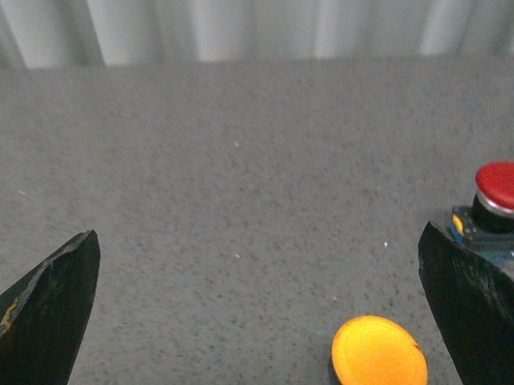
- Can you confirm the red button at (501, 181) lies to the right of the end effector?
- yes
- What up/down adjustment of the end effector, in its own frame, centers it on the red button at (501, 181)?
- down by 6.2 centimetres
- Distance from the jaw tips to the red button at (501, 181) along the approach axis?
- 11.6 centimetres
